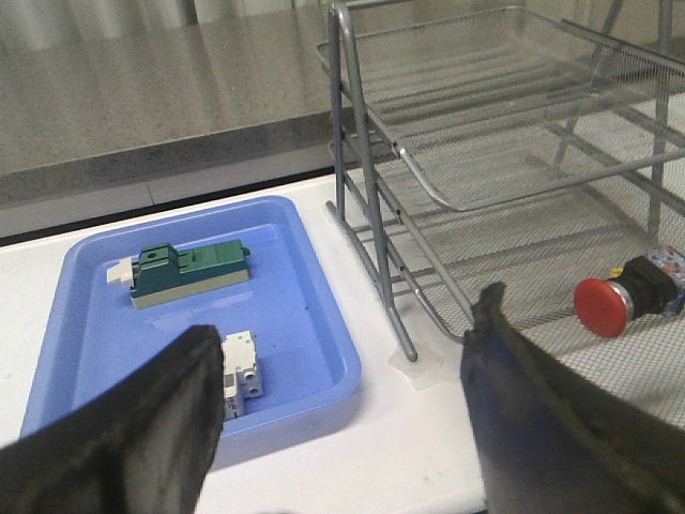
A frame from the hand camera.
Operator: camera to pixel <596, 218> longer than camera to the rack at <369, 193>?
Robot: yes
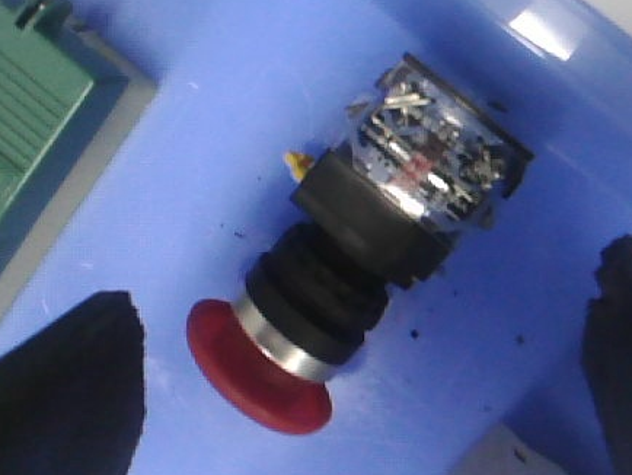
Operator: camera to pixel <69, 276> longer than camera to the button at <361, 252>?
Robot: yes
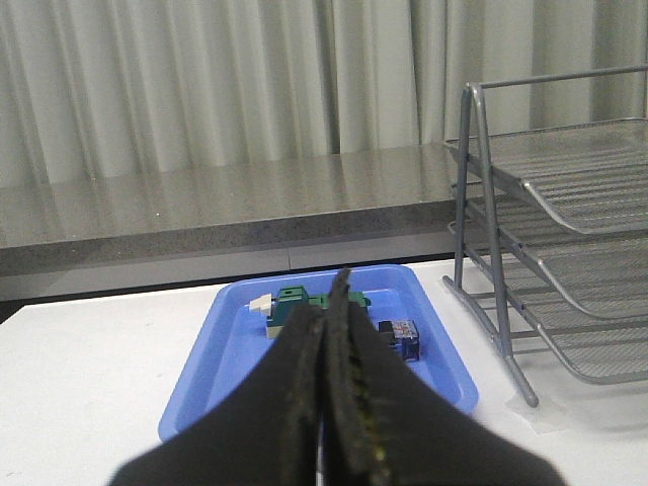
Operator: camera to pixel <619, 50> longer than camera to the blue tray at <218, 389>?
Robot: yes
